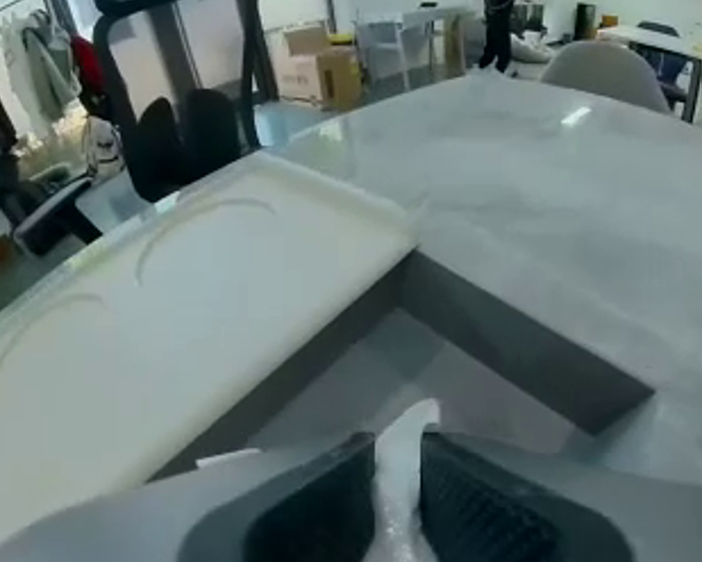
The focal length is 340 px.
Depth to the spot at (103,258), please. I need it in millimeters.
Roughly 185 millimeters
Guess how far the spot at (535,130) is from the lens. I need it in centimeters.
Roughly 39.3 centimeters
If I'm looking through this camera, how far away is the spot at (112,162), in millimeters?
Roughly 2364 millimeters
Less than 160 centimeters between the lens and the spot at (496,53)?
No
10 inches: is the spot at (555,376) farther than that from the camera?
No
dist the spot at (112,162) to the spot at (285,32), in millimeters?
Roughly 1784 millimeters
